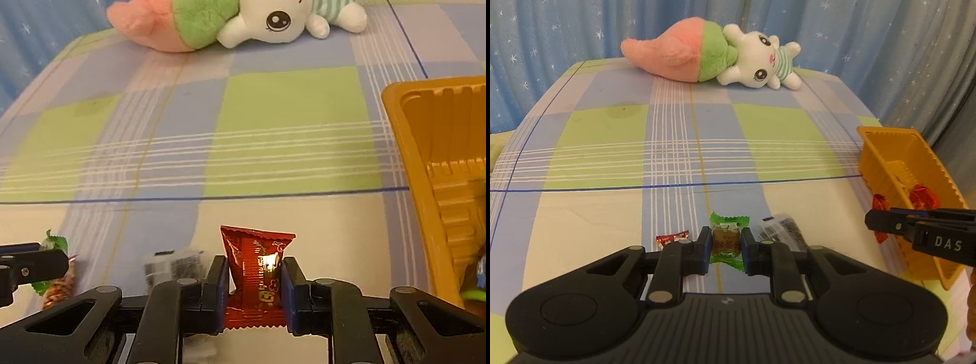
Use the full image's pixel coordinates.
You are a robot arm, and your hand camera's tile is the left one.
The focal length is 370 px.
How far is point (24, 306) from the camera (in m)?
0.273
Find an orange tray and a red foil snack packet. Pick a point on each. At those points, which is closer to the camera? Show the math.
Orange tray: at (412, 153), depth ≈ 20.6 cm
Red foil snack packet: at (256, 270), depth ≈ 14.1 cm
Depths: 14.1 < 20.6
Closer: red foil snack packet
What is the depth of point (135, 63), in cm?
51.5
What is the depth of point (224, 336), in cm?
22.7
